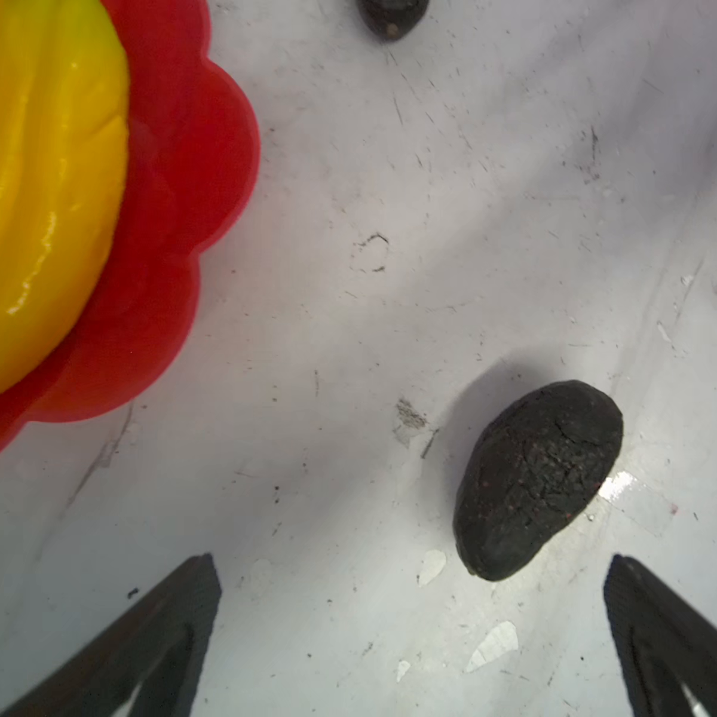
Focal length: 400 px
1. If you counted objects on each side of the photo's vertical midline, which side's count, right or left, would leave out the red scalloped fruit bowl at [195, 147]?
right
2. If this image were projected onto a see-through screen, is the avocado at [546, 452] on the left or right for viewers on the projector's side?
right
